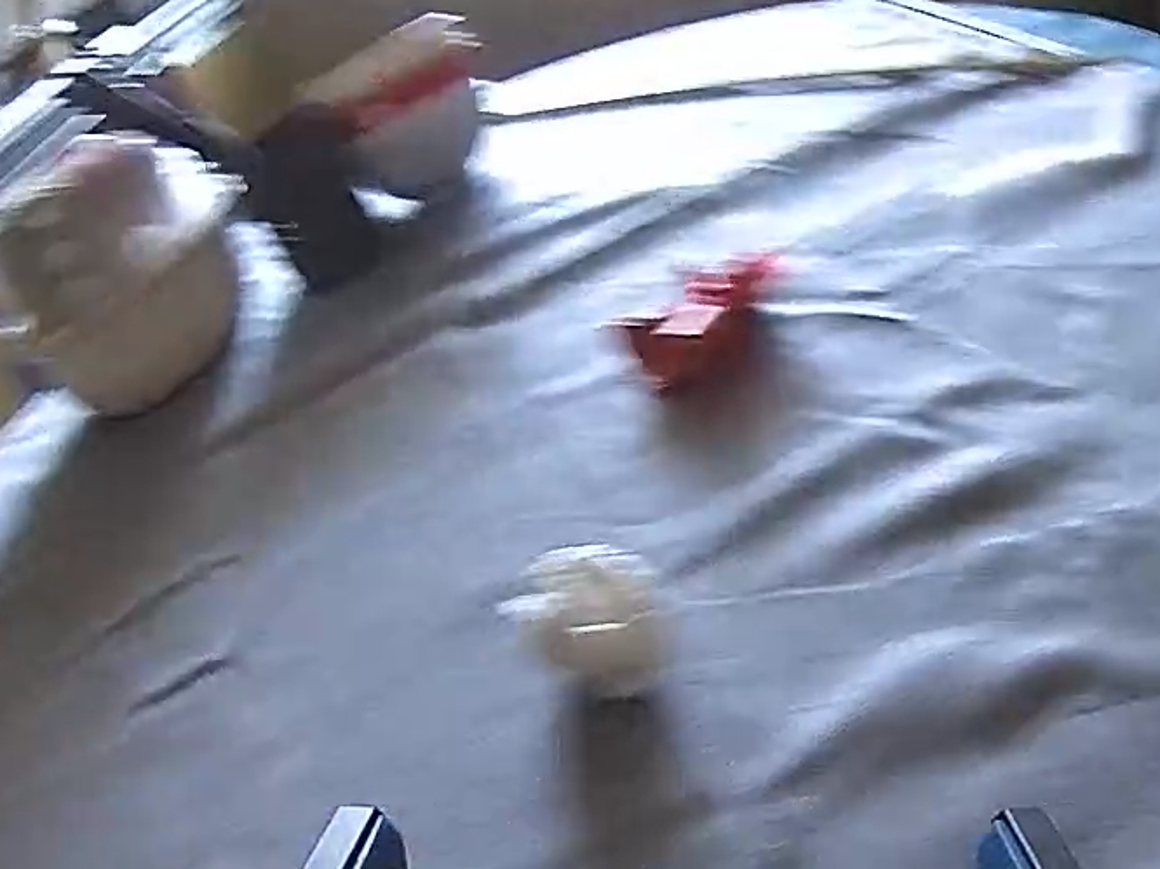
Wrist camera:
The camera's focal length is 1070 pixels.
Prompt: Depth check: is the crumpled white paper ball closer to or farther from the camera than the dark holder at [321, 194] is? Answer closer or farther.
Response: closer

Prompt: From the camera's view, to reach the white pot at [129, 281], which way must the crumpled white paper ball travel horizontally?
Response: left

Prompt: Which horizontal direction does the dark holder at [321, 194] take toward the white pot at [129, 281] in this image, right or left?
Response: left

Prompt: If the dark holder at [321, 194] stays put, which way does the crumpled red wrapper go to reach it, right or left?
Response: left

